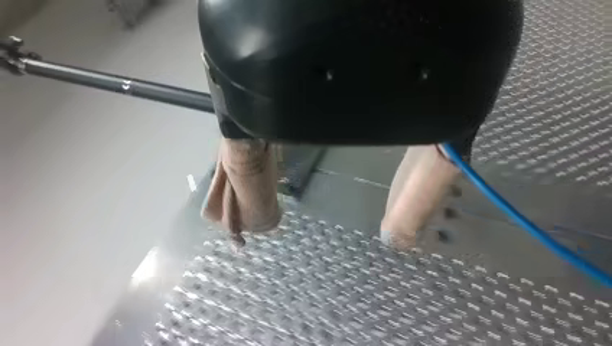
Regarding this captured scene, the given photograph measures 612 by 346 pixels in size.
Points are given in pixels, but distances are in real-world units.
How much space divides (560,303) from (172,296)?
14.19 inches

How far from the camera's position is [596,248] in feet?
1.34

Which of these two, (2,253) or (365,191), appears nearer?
(365,191)

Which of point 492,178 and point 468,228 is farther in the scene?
point 492,178

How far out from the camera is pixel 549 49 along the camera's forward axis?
1.982 ft

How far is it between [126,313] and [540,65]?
58.6 centimetres

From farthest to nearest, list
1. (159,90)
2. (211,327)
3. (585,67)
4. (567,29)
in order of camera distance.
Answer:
(159,90) > (567,29) > (585,67) > (211,327)

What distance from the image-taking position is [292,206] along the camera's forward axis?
49.0 cm

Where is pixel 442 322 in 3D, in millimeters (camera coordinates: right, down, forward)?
(115, 119, 387)

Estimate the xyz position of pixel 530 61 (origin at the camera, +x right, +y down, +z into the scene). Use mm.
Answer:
(295, -169, 593)

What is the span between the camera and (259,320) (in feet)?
1.35

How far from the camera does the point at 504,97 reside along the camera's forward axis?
0.56 metres

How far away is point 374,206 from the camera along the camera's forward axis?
475 millimetres

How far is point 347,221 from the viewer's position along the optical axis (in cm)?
46.8

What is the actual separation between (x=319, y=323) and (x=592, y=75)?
46.9 cm

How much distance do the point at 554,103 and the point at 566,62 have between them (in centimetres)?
8.6

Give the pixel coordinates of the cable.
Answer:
[520,219]

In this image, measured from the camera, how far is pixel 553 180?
1.528 ft
